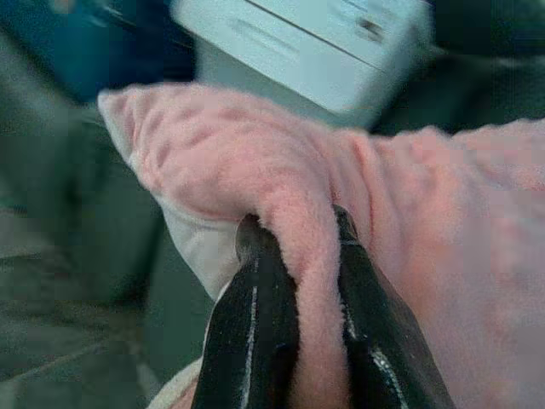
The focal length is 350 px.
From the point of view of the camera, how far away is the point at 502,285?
97mm

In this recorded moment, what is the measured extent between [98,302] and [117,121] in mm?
852

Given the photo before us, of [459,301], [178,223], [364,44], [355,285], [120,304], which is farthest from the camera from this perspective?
[120,304]

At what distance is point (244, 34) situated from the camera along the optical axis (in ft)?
1.845

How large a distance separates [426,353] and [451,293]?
40 mm

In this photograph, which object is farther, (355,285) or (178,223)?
(178,223)

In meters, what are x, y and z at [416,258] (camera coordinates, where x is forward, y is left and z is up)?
(0.102, -0.042, -0.016)

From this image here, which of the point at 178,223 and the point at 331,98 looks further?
the point at 331,98

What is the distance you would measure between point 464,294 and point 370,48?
489 mm

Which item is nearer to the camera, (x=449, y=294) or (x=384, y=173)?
(x=449, y=294)

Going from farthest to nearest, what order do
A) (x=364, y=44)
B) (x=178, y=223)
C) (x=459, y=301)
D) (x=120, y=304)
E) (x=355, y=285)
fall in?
(x=120, y=304) > (x=364, y=44) > (x=178, y=223) > (x=459, y=301) > (x=355, y=285)

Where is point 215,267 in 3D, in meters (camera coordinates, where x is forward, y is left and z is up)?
(0.124, 0.022, -0.023)

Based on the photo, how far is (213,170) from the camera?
0.324 ft

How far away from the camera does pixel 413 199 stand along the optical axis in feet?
0.398

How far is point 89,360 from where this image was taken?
80.4 cm

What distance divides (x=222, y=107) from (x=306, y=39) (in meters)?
0.459

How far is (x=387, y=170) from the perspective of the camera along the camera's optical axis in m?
0.133

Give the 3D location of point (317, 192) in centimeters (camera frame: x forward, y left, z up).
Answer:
(7.6, -0.9, 0.3)

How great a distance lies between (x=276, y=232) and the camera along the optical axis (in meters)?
0.070

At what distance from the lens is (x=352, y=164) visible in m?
0.126

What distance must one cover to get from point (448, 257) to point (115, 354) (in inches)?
35.87

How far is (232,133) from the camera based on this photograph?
110 millimetres
